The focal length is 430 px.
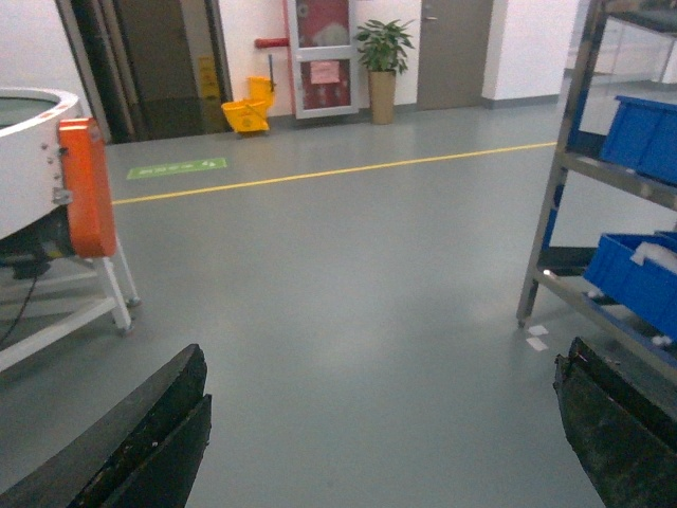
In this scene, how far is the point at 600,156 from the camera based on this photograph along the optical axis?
1.237m

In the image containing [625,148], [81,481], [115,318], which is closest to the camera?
[81,481]

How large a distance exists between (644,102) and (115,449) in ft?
4.546

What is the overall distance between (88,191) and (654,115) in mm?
1579

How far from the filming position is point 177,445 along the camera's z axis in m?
0.085

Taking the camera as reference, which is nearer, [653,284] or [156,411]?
[156,411]

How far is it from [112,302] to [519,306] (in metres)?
1.521

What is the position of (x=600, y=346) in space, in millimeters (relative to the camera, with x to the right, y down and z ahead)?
(909, 306, 1532)

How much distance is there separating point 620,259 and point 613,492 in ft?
4.801

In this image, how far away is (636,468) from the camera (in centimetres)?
7.5

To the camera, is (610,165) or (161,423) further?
(610,165)

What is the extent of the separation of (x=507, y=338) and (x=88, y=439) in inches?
65.54

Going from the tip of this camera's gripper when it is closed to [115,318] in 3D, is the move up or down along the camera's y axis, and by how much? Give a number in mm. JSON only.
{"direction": "down", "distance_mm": 189}

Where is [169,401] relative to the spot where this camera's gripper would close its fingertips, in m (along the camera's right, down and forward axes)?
(-0.043, 0.004, -0.019)

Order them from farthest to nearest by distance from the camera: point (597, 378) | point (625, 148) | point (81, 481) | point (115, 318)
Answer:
point (115, 318) → point (625, 148) → point (597, 378) → point (81, 481)

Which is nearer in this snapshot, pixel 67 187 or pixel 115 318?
pixel 67 187

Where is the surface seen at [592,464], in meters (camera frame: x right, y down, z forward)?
(0.052, 0.043, 0.090)

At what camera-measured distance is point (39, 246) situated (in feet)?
4.194

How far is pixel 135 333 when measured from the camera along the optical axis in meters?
1.661

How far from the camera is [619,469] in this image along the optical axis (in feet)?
0.264

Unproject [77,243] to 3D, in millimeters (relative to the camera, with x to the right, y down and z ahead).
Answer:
(-805, -53, 1277)

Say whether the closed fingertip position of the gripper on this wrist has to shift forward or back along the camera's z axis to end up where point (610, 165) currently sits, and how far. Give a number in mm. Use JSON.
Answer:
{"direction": "forward", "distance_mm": 1113}

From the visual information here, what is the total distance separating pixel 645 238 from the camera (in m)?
1.412

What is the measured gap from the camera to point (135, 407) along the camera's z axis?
0.076 meters

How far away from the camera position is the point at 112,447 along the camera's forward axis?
69 mm

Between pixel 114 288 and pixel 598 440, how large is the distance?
1.729 meters

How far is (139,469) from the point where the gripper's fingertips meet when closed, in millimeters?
54
